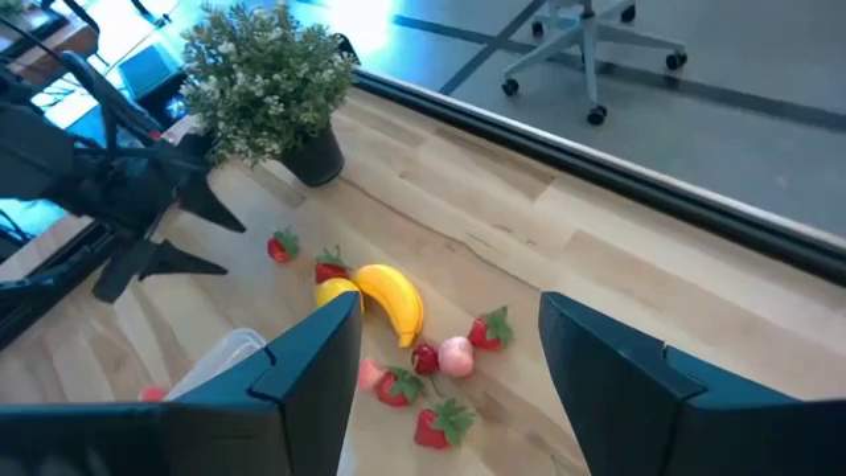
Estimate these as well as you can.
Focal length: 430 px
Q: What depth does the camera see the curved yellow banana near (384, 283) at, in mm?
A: 412mm
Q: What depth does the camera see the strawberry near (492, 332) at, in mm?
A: 353mm
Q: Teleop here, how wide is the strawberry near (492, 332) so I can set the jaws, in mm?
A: 35mm
